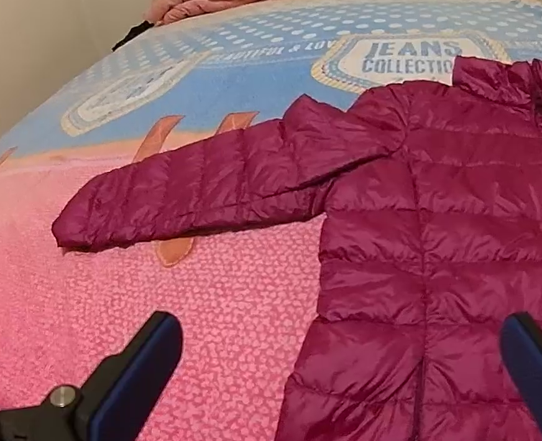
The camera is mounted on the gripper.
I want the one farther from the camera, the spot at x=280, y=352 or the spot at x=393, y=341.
the spot at x=280, y=352
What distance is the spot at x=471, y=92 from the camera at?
0.394m
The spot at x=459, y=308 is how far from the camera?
0.203m
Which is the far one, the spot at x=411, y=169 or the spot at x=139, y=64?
the spot at x=139, y=64
